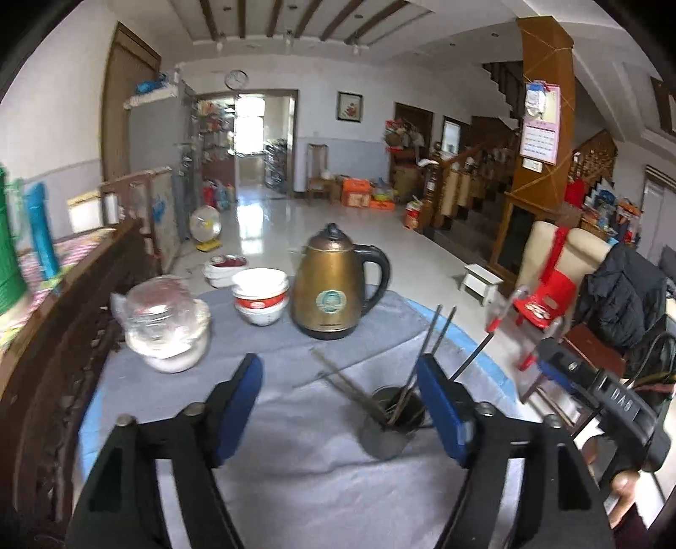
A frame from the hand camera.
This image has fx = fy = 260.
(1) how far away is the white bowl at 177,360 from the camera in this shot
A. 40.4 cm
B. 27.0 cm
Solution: A.
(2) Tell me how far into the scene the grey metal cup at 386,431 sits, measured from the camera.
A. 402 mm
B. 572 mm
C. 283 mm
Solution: C.
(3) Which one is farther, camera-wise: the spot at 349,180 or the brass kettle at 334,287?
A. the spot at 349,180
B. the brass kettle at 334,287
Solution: A.
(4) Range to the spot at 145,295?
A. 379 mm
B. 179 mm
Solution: A.
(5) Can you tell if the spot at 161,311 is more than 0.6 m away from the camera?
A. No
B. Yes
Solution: A.
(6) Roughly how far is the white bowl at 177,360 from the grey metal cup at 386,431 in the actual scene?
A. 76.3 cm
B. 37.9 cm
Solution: B.
